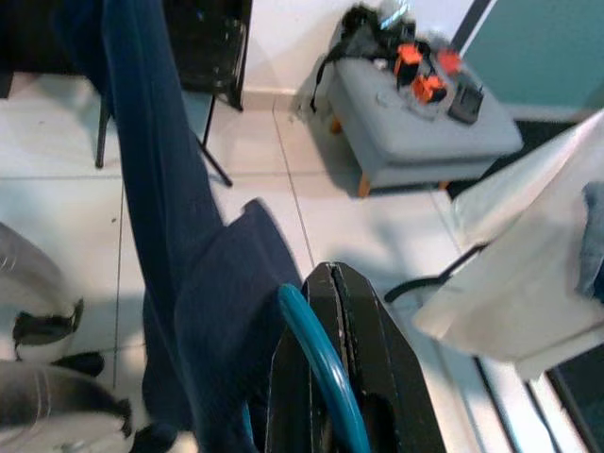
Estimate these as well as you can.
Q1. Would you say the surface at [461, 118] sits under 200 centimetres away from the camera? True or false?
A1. true

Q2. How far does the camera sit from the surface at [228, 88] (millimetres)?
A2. The z-distance from the camera to the surface at [228, 88] is 1018 millimetres.

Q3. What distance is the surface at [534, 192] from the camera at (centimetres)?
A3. From the lens, the surface at [534, 192] is about 61.2 centimetres away.

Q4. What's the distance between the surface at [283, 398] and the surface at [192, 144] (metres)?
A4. The direct distance between the surface at [283, 398] and the surface at [192, 144] works out to 0.159 metres.

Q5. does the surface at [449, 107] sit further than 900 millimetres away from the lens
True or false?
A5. true

